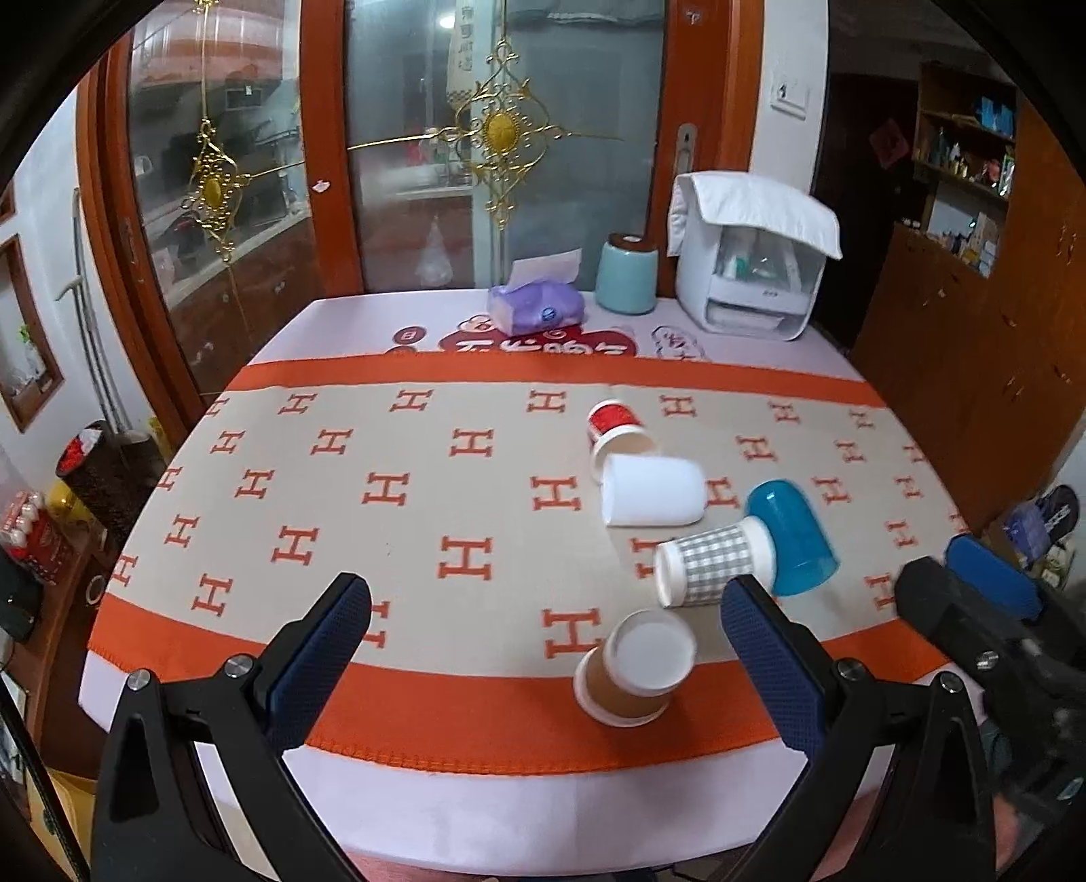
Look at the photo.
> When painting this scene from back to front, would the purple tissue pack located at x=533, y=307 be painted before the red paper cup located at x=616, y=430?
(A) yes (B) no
A
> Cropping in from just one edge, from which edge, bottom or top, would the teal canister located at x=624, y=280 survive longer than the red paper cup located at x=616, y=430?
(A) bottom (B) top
A
